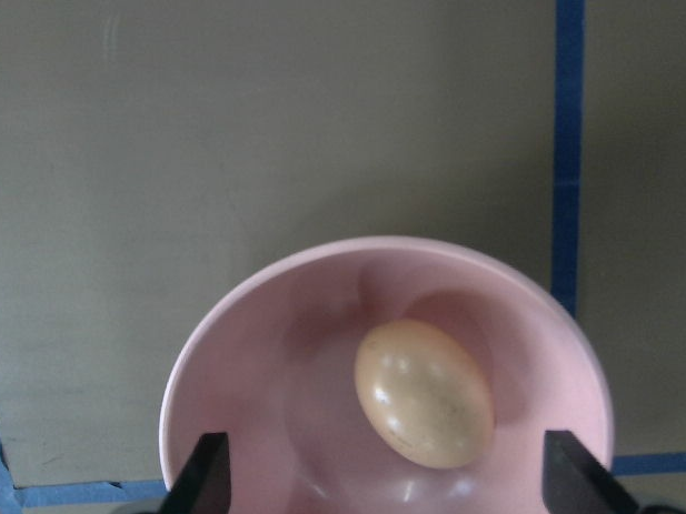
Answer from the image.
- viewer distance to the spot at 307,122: 18 cm
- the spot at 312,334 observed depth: 19 cm
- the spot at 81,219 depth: 20 cm
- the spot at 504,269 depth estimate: 14 cm
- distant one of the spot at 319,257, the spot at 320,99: The spot at 320,99
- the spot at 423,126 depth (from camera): 18 cm
